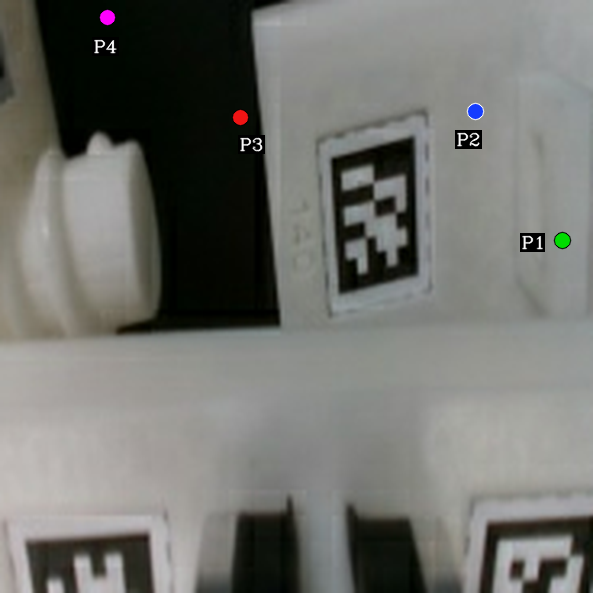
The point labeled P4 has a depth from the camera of 12 cm.
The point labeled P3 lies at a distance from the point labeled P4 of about 3 cm.
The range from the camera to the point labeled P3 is 13 cm.
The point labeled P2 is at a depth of 12 cm.
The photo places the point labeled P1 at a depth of 11 cm.
